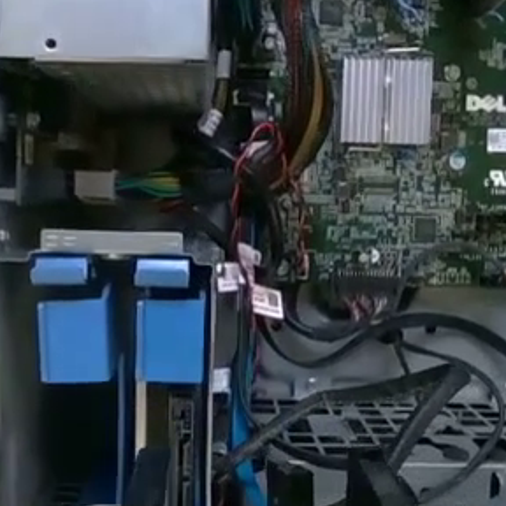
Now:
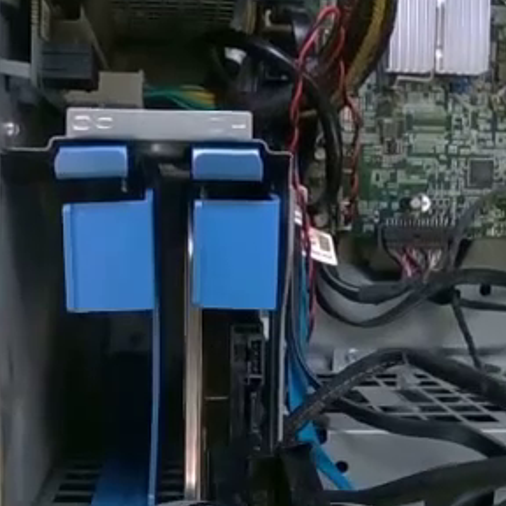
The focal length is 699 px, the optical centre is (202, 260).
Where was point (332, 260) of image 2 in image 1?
[279, 314]
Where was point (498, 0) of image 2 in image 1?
[442, 77]
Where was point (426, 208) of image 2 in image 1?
[375, 259]
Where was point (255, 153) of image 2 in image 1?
[184, 265]
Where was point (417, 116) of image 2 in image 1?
[368, 180]
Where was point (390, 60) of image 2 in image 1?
[343, 133]
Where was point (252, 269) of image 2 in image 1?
[182, 353]
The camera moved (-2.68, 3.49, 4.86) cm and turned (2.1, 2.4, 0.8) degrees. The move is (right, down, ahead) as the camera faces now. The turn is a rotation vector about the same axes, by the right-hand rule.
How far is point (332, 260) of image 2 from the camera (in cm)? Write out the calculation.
Same point in image 1: (279, 314)
Lens distortion: small
Corrected for the turn = (279, 314) rotated by (-2.1, -2.4, -0.8) degrees = (251, 339)
Shift in x = 251 - 332 = -81 px
Pixels from centre = 251 - 202 = 49 px
Depth = (focal length * move right - pixels from centre * move ahead) / shift = (699 * (-2.68) - 49 * 4.86) / (-81) = (-1873.32 - 238.14) / (-81) = -2111.46 / (-81) = 26.1 cm
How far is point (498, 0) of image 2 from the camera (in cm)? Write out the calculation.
Same point in image 1: (442, 77)
Lens distortion: small
Corrected for the turn = (442, 77) rotated by (-2.1, -2.4, -0.8) degrees = (405, 103)
Shift in y = 103 - 0 = 103 px
Pixels from centre = 103 - 260 = -157 px
Depth = (focal length * move down - pixels from centre * move ahead) / shift = (699 * 3.49 - (-157) * 4.86) / 103 = (2439.51 - (-763.02)) / 103 = 3202.53 / 103 = 31.1 cm
